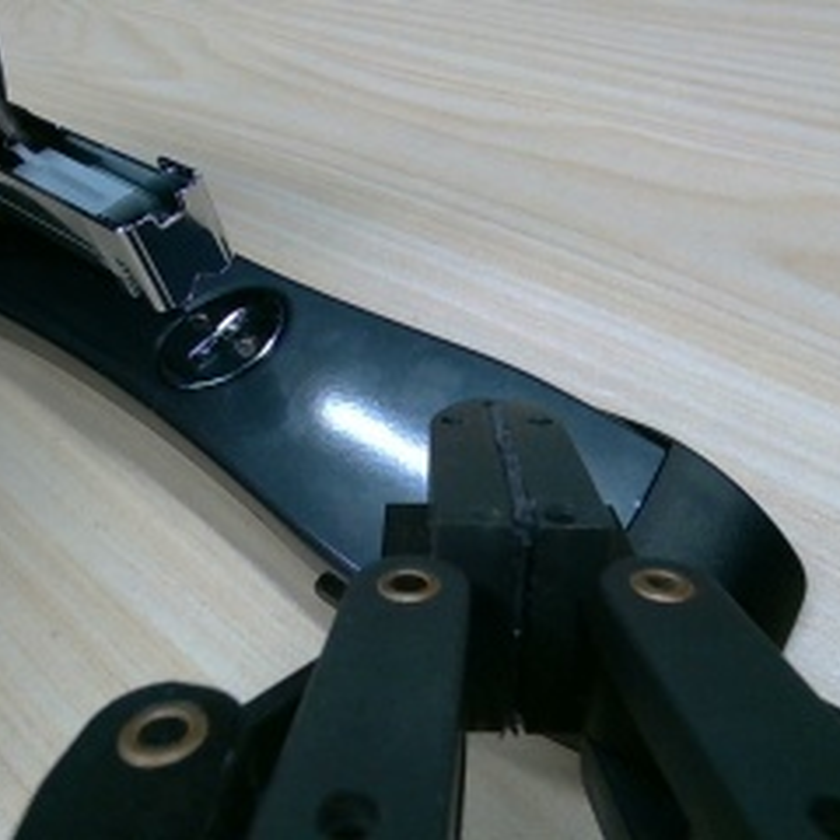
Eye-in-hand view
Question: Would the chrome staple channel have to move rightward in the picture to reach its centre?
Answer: yes

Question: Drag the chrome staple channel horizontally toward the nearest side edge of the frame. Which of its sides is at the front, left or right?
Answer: left

